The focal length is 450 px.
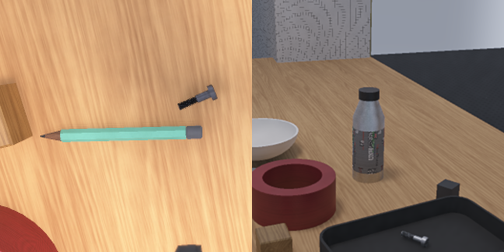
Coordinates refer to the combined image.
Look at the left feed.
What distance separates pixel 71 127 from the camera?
284mm

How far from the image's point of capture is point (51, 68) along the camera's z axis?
0.280 meters

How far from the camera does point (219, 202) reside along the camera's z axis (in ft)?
0.908

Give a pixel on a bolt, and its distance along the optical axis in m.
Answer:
(200,97), 0.262 m

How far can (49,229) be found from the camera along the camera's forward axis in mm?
296

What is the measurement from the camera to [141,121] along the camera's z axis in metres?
0.276

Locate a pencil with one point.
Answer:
[126,134]

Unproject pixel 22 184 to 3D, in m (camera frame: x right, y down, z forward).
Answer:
(-0.066, 0.038, 0.294)

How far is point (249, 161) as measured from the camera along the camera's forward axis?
27.0cm

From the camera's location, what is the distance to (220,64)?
0.866ft

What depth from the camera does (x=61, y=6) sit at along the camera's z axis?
10.76 inches
